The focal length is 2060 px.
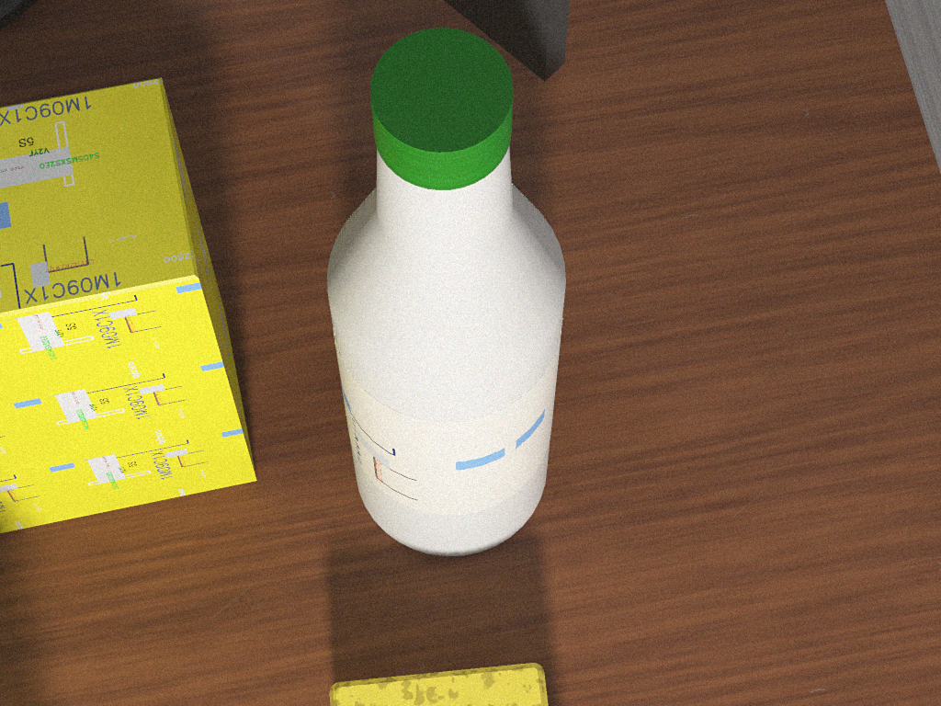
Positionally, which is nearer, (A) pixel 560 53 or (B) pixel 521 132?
(A) pixel 560 53

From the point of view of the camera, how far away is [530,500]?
2.043 ft

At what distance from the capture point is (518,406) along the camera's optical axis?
53.5cm

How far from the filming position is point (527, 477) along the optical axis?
59.6 cm

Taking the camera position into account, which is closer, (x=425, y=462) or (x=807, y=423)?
(x=425, y=462)

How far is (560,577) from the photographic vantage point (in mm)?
631

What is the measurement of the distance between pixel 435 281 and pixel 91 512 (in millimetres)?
202

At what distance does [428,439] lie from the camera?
0.540 m

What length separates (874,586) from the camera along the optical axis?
630mm

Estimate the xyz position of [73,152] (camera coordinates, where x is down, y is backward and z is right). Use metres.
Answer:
(-0.050, -0.518, -0.100)

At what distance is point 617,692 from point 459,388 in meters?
0.151

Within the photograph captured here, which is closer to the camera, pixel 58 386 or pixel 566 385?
pixel 58 386

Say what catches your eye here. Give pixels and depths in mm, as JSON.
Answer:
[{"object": "bottle", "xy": [447, 306], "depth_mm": 485}]

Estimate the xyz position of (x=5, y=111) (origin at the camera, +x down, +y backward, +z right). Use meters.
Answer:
(-0.061, -0.522, -0.118)

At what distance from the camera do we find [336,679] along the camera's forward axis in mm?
618

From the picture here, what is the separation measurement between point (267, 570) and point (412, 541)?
45mm

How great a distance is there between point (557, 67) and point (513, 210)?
0.317 ft

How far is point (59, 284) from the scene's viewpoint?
504 millimetres
